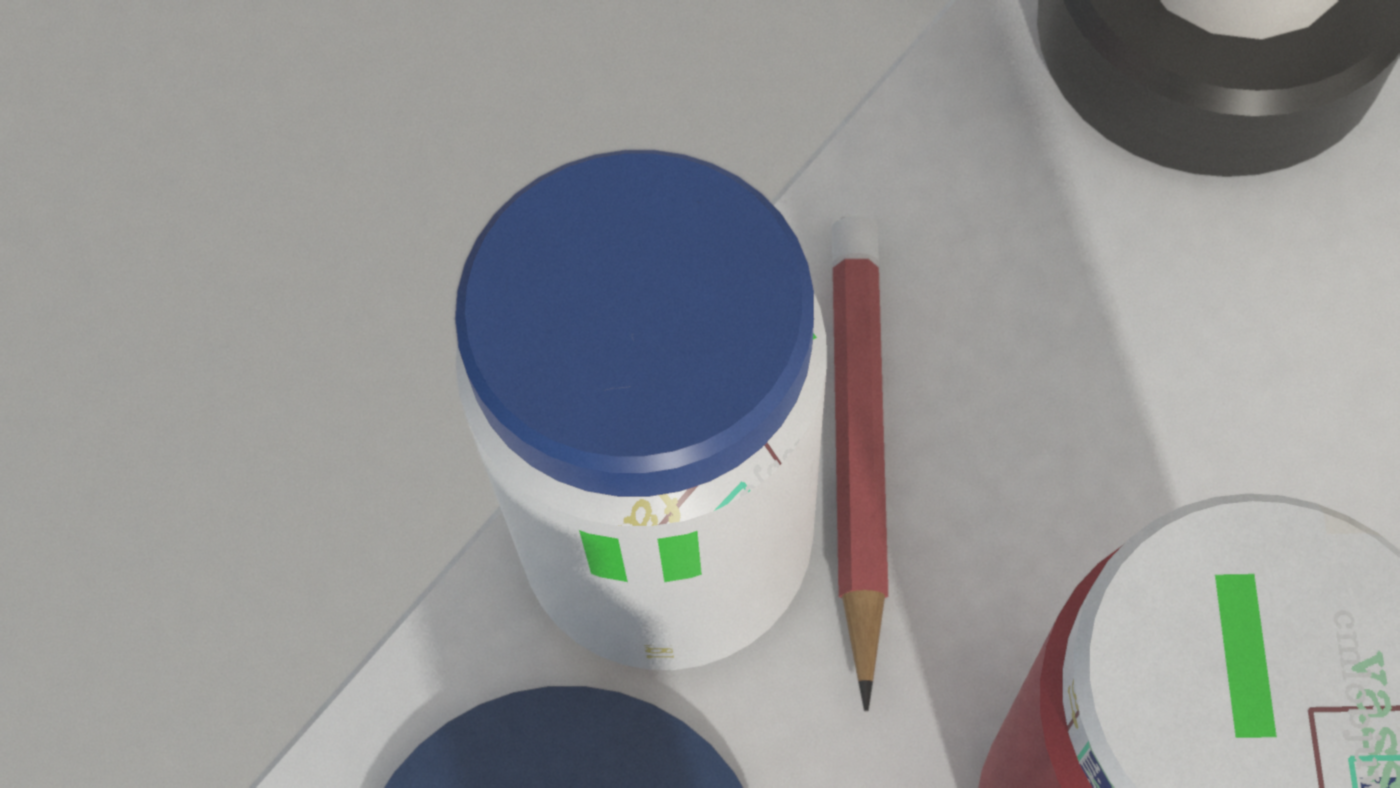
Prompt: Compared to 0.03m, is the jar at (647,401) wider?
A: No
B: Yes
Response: B

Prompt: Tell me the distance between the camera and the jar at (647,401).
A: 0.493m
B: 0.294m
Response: B

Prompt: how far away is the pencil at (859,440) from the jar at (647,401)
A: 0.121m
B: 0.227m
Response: A

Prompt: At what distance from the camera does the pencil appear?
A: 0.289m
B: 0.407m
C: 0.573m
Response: B

